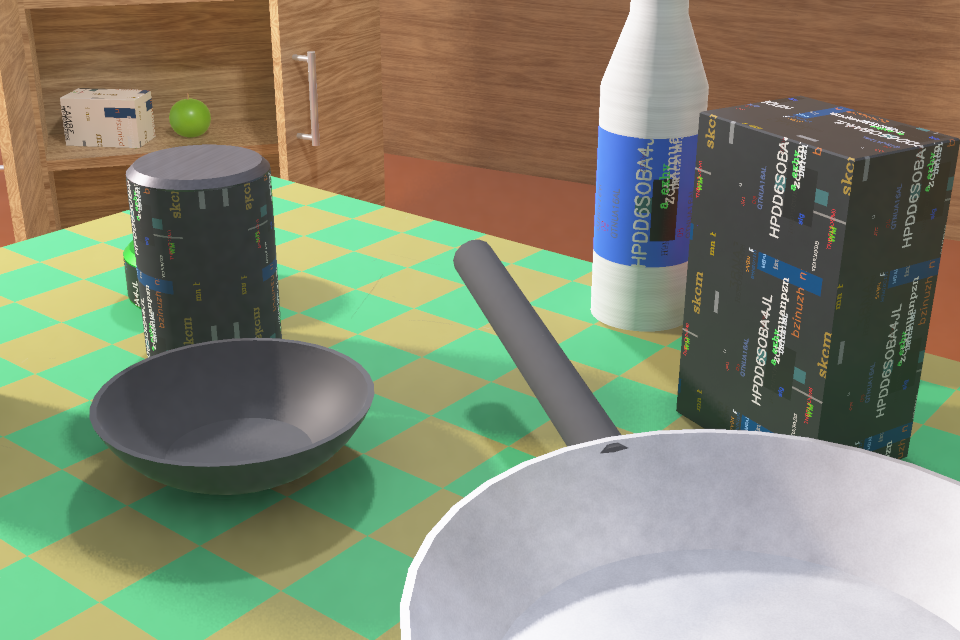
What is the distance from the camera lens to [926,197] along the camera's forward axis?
508mm

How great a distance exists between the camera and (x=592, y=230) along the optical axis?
2.989m

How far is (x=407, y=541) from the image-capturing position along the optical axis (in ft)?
1.650

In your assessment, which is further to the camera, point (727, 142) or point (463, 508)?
point (727, 142)

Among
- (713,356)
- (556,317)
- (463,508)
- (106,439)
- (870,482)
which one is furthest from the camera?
(556,317)

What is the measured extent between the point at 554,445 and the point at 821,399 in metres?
0.129

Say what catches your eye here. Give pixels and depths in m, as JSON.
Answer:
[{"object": "can", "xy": [204, 245], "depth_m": 0.609}]

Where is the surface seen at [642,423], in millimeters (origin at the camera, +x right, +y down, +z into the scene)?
(81, 52, 598)

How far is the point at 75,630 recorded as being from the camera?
44.8 centimetres

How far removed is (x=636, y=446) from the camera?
1.617ft

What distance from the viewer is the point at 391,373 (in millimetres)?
649

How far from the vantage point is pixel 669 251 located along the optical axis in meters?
0.683

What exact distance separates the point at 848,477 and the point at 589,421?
4.18 inches

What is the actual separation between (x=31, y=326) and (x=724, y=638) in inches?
17.89

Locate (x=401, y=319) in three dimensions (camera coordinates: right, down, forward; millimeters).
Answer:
(-47, 0, 716)

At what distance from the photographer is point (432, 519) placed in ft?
1.700

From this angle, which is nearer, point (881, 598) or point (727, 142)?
point (881, 598)
